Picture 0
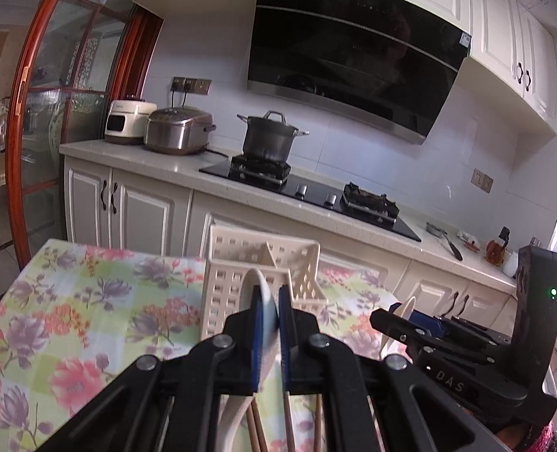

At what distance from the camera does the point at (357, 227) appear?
691 mm
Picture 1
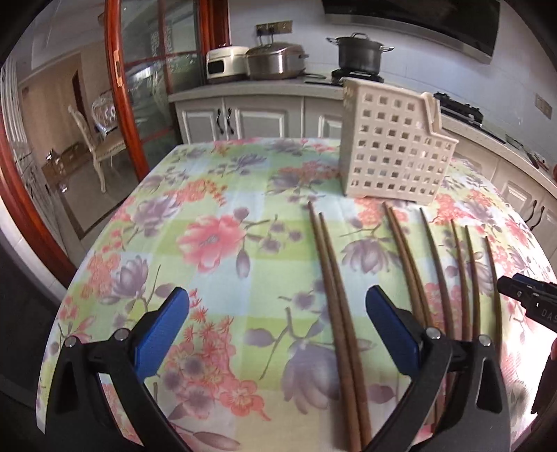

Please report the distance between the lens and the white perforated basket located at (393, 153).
214 mm
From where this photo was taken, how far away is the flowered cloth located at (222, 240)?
221 mm
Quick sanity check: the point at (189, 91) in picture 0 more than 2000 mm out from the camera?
No
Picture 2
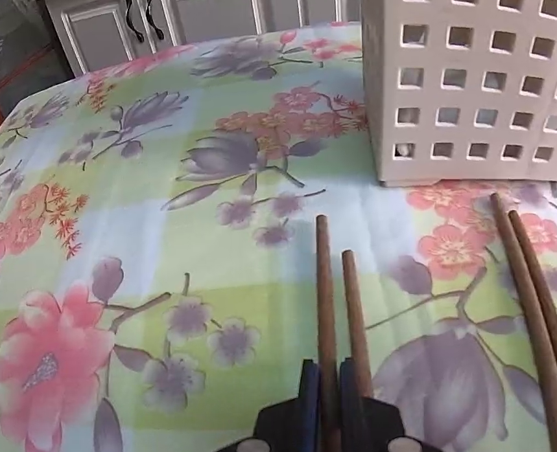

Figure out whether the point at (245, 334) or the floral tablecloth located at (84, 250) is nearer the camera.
The point at (245, 334)
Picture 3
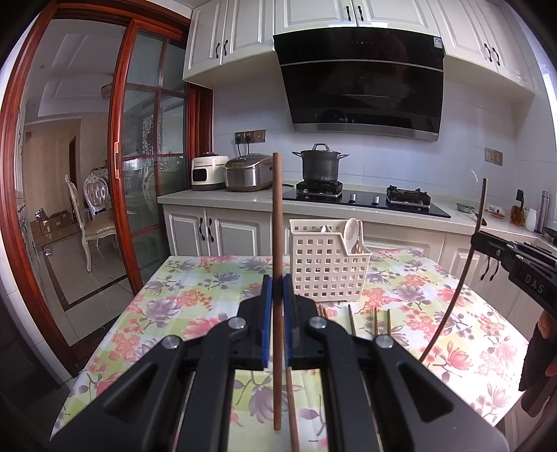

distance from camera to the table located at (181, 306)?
378 mm
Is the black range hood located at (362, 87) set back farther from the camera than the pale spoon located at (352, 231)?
Yes
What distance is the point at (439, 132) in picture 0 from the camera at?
1063 mm
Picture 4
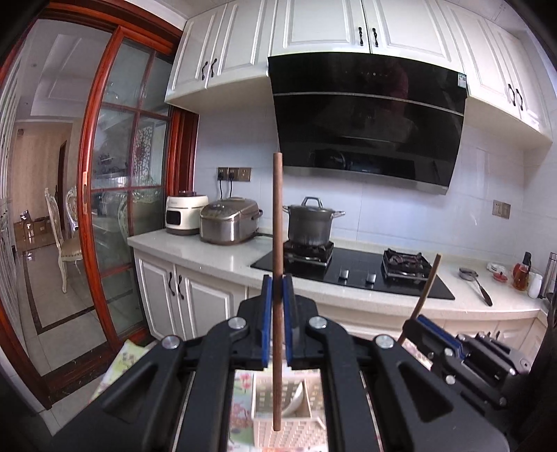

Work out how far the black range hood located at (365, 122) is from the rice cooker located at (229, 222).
789 mm
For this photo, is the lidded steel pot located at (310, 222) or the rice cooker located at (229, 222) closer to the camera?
The lidded steel pot
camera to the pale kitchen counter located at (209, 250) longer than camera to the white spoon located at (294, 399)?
Yes
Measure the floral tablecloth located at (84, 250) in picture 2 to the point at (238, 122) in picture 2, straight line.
116 mm
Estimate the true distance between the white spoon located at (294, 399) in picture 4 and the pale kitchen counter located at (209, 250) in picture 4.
807 mm
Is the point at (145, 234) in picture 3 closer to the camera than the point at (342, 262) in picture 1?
No
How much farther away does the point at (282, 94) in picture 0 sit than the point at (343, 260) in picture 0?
299 mm
